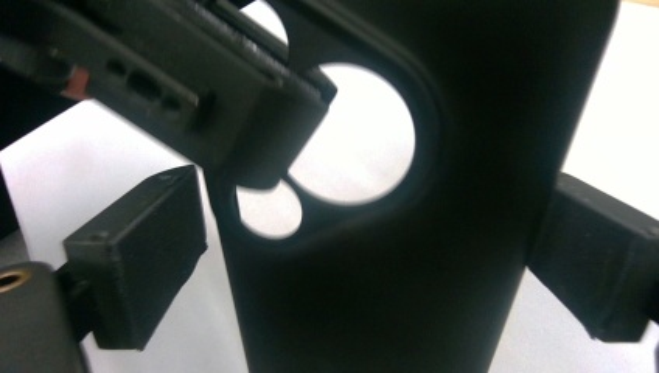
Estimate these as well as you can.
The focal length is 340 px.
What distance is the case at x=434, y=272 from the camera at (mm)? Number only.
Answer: 81
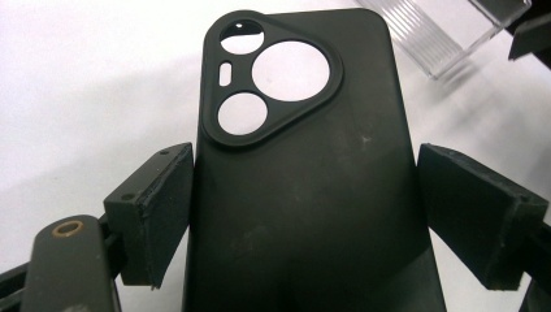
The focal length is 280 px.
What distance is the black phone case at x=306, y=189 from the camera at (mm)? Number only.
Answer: 91
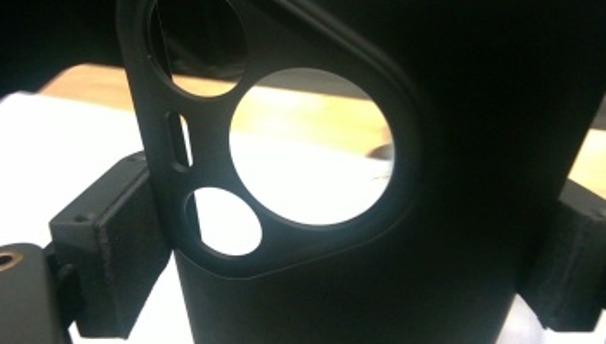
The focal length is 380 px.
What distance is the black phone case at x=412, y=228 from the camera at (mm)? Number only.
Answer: 77
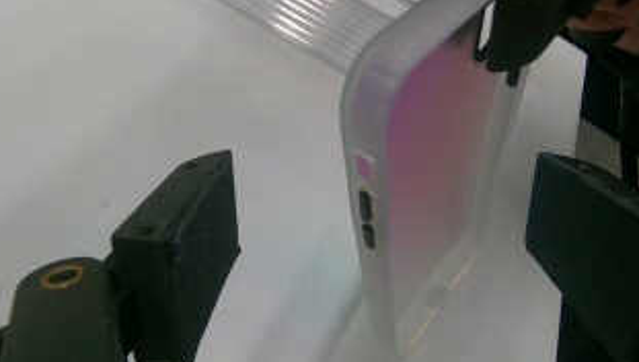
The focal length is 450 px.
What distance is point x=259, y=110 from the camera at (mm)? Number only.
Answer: 276
